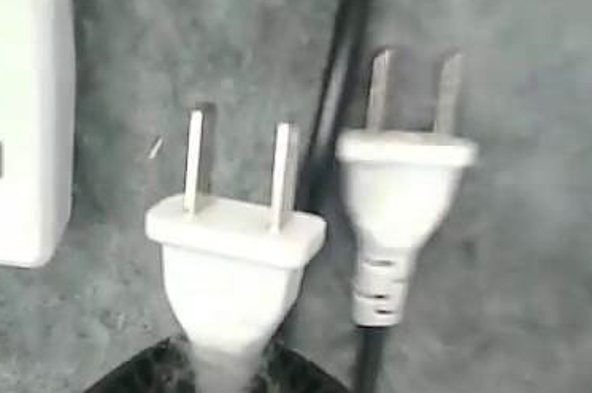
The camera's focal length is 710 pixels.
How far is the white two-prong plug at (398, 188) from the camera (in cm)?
13.2
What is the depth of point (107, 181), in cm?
13.7
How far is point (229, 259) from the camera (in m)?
0.113
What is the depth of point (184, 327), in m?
0.121
